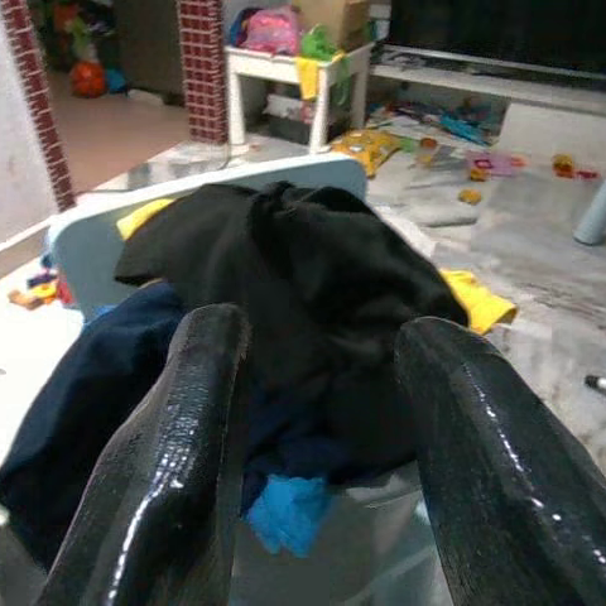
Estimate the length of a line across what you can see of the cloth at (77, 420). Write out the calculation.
True span: about 15.5 cm
Edges: (14, 531), (156, 285)
Span in pixels = sqrt((156 - 14)^2 + (531 - 285)^2) = 284 px
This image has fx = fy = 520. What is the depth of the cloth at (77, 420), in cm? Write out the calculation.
Depth = focal length * true span / span in pixels = 520 * 15.5 / 284 = 28.4 cm
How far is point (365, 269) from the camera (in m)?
0.293
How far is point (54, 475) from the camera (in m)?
0.274
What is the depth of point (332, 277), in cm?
28.1
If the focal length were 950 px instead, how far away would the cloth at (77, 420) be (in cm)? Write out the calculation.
Depth = focal length * true span / span in pixels = 950 * 15.5 / 284 = 51.8 cm
